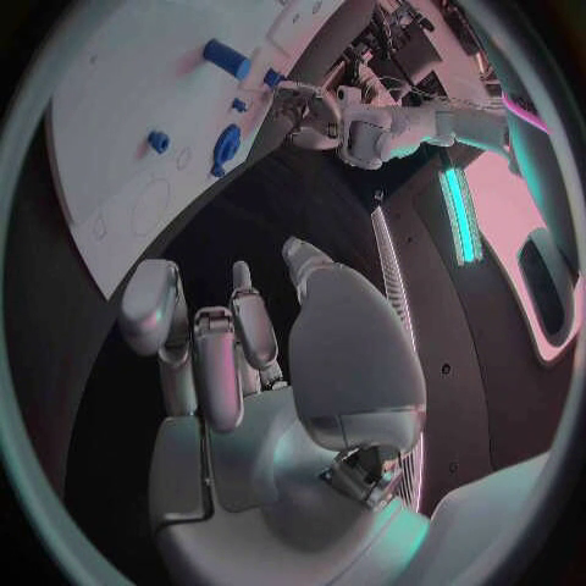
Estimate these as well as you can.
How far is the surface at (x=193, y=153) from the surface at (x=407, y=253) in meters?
2.272 m.

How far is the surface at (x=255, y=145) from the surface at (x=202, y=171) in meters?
0.240 m.

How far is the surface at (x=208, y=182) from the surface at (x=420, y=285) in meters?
1.947 m.

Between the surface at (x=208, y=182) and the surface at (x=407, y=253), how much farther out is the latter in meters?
1.482 m.

